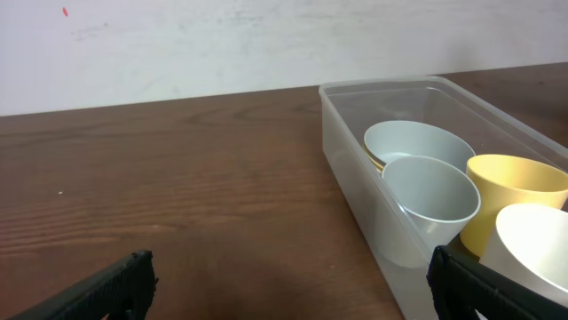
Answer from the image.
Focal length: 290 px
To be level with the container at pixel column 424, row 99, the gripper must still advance 335 millimetres.
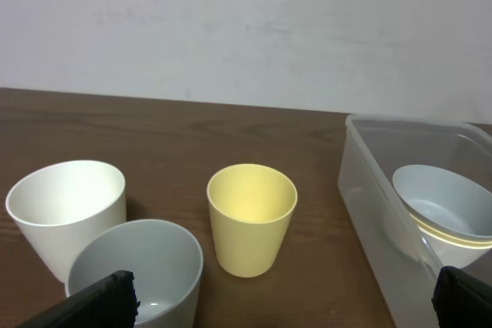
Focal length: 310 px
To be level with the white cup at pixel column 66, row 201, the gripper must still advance 157 millimetres.
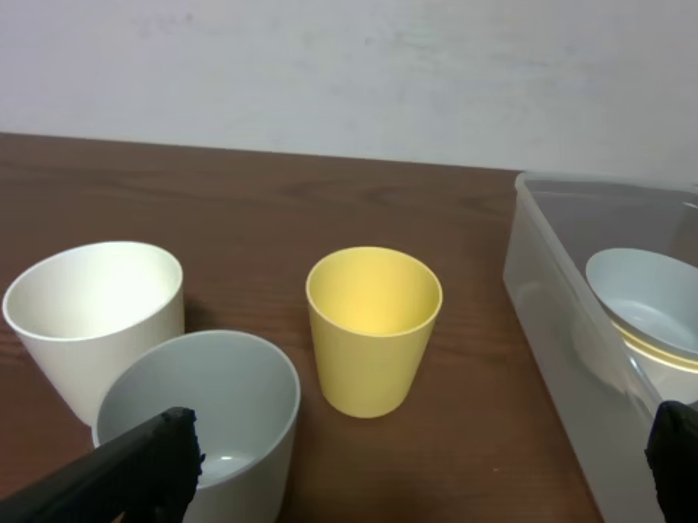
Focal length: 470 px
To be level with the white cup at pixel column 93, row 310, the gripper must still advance 157 millimetres.
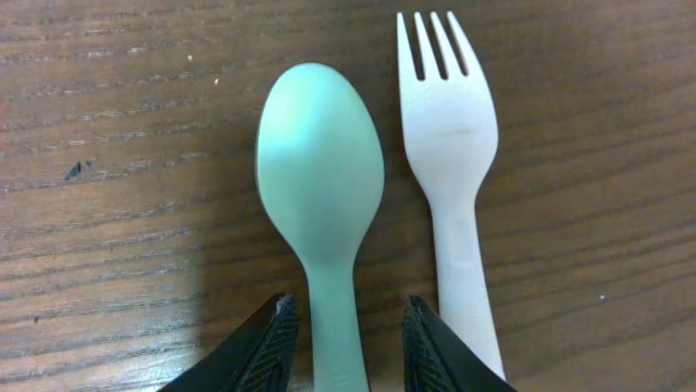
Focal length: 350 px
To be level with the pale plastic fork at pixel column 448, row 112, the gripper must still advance 26 millimetres.
